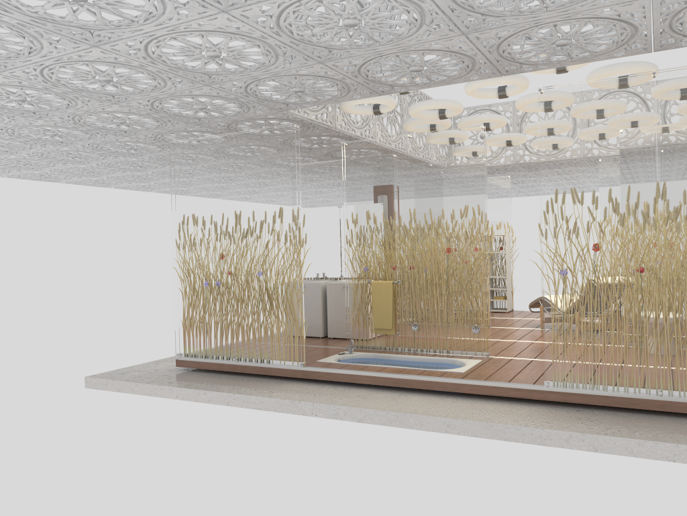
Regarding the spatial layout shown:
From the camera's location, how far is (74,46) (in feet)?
14.4

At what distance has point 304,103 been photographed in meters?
6.23

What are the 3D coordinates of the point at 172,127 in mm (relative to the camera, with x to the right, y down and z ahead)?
(-2086, -1588, 7239)

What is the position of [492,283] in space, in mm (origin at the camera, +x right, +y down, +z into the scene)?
(2908, 503, 11591)

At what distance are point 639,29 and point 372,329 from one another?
14.2 feet

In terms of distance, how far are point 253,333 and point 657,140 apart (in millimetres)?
4389

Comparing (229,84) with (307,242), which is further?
(307,242)

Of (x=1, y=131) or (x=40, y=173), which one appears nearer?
(x=1, y=131)

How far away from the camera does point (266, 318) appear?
6.58m

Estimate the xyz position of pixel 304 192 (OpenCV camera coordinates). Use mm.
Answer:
(-610, -1016, 9244)

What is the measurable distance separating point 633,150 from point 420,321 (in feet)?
10.0

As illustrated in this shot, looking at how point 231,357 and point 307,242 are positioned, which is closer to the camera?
point 231,357

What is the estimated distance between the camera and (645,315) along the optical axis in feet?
15.8

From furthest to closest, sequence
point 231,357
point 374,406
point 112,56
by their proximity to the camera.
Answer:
point 231,357, point 374,406, point 112,56

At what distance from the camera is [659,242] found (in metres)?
4.76

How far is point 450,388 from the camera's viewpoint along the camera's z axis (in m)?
5.62

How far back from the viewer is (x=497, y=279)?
1160 centimetres

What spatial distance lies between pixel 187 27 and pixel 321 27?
3.01ft

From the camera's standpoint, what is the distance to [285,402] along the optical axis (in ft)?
18.6

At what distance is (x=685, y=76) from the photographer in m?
4.65

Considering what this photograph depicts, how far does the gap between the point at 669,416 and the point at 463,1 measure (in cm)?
361

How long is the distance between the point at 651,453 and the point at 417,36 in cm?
343

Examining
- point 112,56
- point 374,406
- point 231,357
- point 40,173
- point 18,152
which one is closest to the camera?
point 112,56
